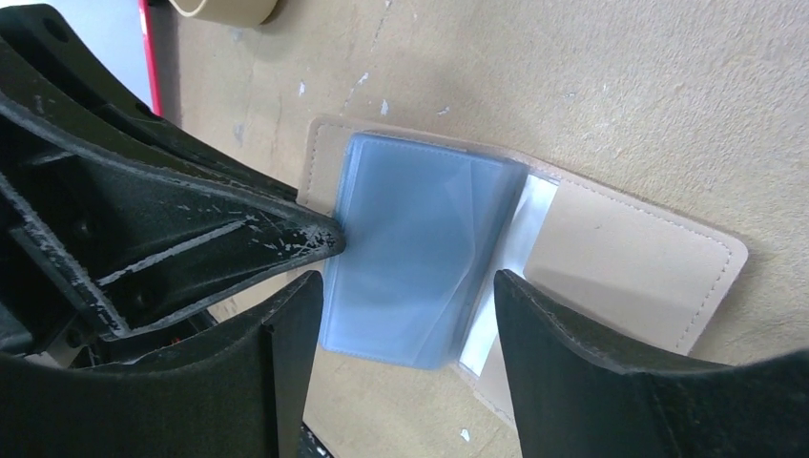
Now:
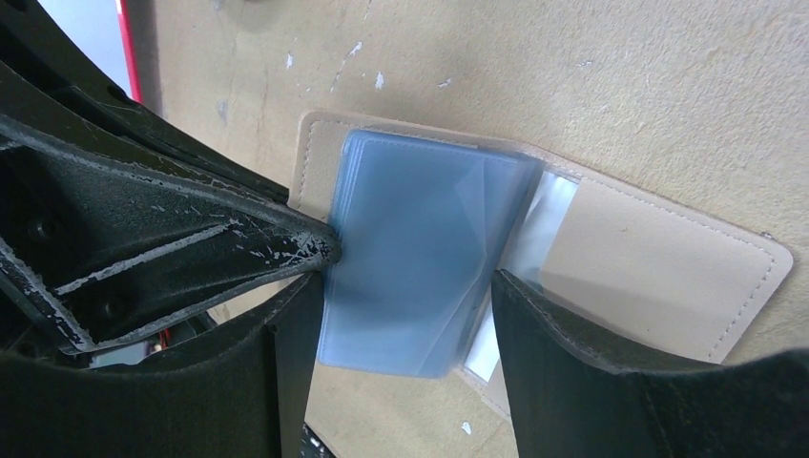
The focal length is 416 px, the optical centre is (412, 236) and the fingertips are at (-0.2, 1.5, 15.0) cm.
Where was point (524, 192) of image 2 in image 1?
[511, 194]
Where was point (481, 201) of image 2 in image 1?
[469, 199]
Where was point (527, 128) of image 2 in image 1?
[517, 151]
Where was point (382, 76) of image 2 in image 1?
[386, 104]
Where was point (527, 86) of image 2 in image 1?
[517, 114]
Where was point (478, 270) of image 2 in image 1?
[468, 263]
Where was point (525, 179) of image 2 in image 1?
[511, 182]
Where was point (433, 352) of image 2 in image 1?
[427, 343]
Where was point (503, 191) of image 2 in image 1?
[489, 190]
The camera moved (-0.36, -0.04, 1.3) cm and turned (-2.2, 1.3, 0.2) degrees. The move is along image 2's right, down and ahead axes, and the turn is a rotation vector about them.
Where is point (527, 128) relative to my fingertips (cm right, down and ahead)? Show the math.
Match in image 1: (517, 151)
Lens distortion: small
With the camera's turn undone = (517, 151) rotated by (2.2, -1.3, -0.2) degrees = (508, 134)
Shift in x = 508 − 527 = -19 px
Pixels from centre = 508 − 412 = 96 px
Depth = (focal length × move right − pixels from centre × move ahead) ÷ shift = (416 × (-0.36) − 96 × 1.3) ÷ (-19) = (-149.76 − 124.8) ÷ (-19) = -274.56 ÷ (-19) = 14.5 cm
Right of the camera = (x − centre x) × depth ÷ focal length = (527 − 412) × 14.5 ÷ 416 = 4.0 cm
Down from the camera = (y − centre y) × depth ÷ focal length = (128 − 236) × 14.5 ÷ 416 = -3.8 cm
Offset = (right, down, depth) − fingertips = (4.0, -3.8, 14.5) − (-0.2, 1.5, 15.0) = (4.2, -5.3, -0.5) cm
If I closed now, would that point be between the fingertips? no
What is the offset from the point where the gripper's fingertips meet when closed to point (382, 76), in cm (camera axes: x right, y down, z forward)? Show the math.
Match in image 1: (386, 104)
Lens distortion: small
With the camera's turn undone = (386, 104) rotated by (2.2, -1.3, -0.2) degrees = (376, 86)
Shift in y = 86 − 76 = 10 px
Pixels from centre = 86 − 236 = -150 px
Depth = (focal length × move down − pixels from centre × move ahead) ÷ shift = (416 × (-0.04) − (-150) × 1.3) ÷ 10 = (-16.64 − (-195)) ÷ 10 = 178.36 ÷ 10 = 17.8 cm
Right of the camera = (x − centre x) × depth ÷ focal length = (382 − 412) × 17.8 ÷ 416 = -1.3 cm
Down from the camera = (y − centre y) × depth ÷ focal length = (76 − 236) × 17.8 ÷ 416 = -6.8 cm
Offset = (right, down, depth) − fingertips = (-1.3, -6.8, 17.8) − (-0.2, 1.5, 15.0) = (-1.1, -8.3, 2.8) cm
If I closed now, would that point be between the fingertips? no
